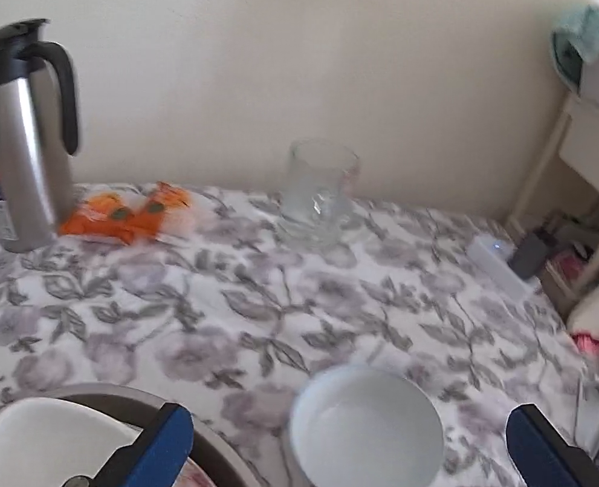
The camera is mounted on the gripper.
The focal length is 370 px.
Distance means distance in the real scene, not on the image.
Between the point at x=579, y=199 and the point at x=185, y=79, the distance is 29.4 inches.
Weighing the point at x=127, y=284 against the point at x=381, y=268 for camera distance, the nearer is the point at x=127, y=284.
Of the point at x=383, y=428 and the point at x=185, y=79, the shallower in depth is the point at x=383, y=428.
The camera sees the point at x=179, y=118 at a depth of 19.6 inches.
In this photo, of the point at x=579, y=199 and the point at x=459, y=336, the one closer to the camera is the point at x=459, y=336.
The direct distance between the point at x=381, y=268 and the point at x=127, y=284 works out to 11.6 inches.
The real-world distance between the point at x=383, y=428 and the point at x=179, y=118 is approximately 18.5 inches.
